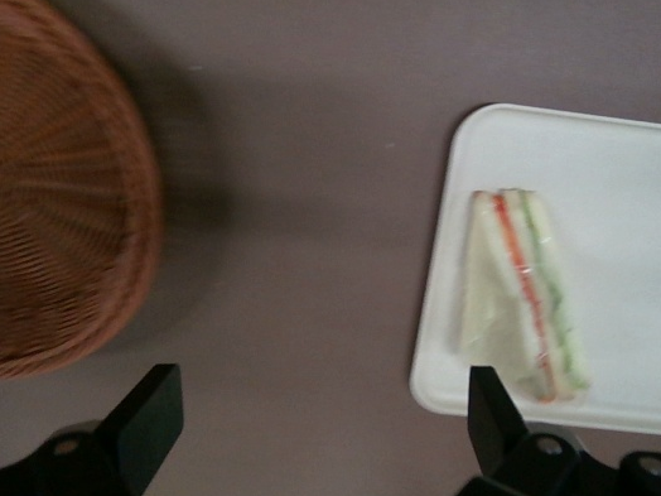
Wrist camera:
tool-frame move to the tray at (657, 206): 24.0 cm right; 2.2 cm up; 21.9 cm forward.
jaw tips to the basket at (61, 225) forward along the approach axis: 20.7 cm.
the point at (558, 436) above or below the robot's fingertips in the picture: Below.
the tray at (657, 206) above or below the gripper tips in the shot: Above.
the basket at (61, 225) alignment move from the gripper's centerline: 21.5 cm left; 1.0 cm up.
